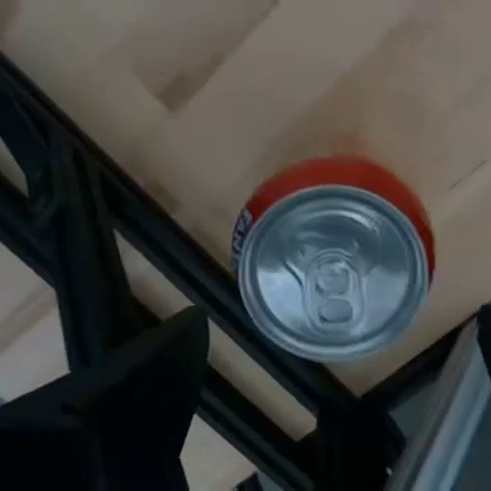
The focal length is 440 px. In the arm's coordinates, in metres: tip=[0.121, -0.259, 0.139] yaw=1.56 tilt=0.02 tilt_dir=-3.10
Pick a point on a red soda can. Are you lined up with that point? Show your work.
Red soda can: at (333, 259)
Where the gripper would land: (334, 292)
Offset right in the image: about -0.001 m
Offset up in the image: about 0.010 m
Image right, in the arm's axes = (cos(yaw), sin(yaw)) = (cos(1.56), sin(1.56)) = (0.011, 1.000)
Image up, in the arm's axes = (-sin(yaw), cos(yaw)) = (-1.000, 0.011)
Move = offset right * image right + offset up * image up = -0.001 * (0.011, 1.000) + 0.010 * (-1.000, 0.011) = (-0.010, -0.001) m
Target = tip + move = (0.121, -0.259) + (-0.010, -0.001) = (0.111, -0.260) m
Length of the move = sqrt((-0.010)^2 + (-0.001)^2) = 0.010 m
Lined up (within 0.02 m)? 0.010 < 0.02, so yes
